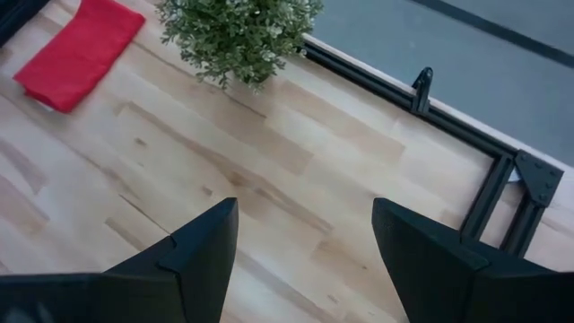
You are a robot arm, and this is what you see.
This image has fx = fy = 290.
Question: Along the approach axis only, how far from the fingertips to the plant?
Answer: Depth-wise, along the approach, the plant lies in front of the fingers by 26.6 cm.

Question: Do I correct left or right to get aligned with the black frame rail located at <541, 175>?
Answer: To center on the black frame rail located at <541, 175>, the arm must translate right.

Question: If the end effector travels 40 cm straight along where it's pointed, does it stop short of the black frame rail located at <541, 175>? (Y/N)
Answer: N

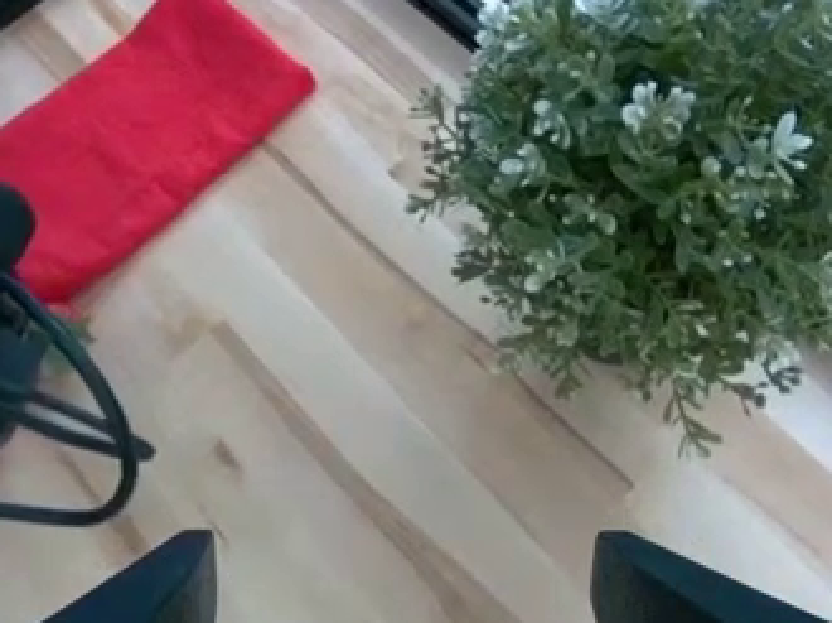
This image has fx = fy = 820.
Question: Along the approach axis only, how far from the fingertips to the plant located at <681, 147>?
Answer: Depth-wise, along the approach, the plant lies in front of the fingers by 18.0 cm.

Question: Do I correct left or right to get aligned with the plant?
Answer: To center on the plant, the arm must translate right.

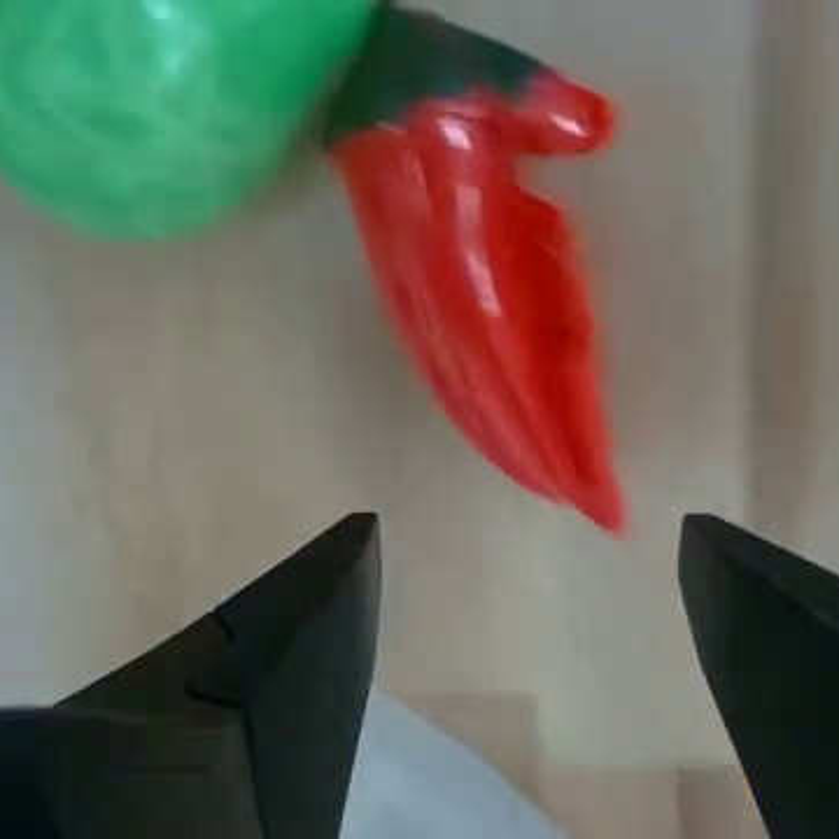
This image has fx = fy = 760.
Question: Along the approach axis only, how far from the fingertips to the glossy red chili pepper?
Answer: Depth-wise, along the approach, the glossy red chili pepper lies in front of the fingers by 2.6 cm.

Question: Do I correct left or right to get aligned with the glossy red chili pepper?
Answer: To center on the glossy red chili pepper, the arm must translate left.

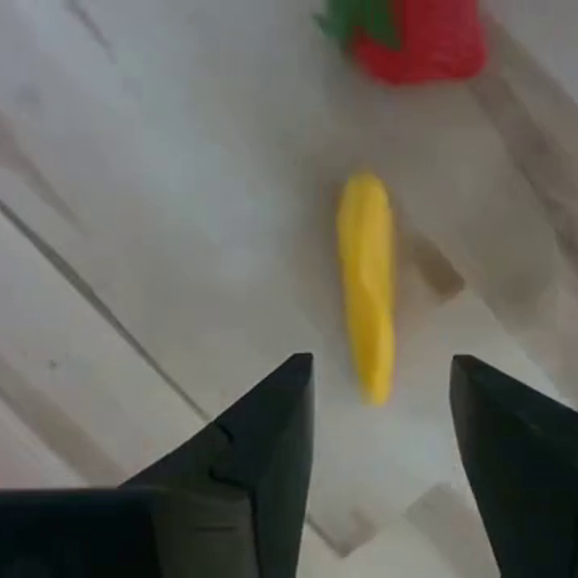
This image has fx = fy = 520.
Question: Along the approach axis only, how far from the fingertips to the strawberry located at <410, 39>?
Answer: Depth-wise, along the approach, the strawberry located at <410, 39> lies in front of the fingers by 3.3 cm.

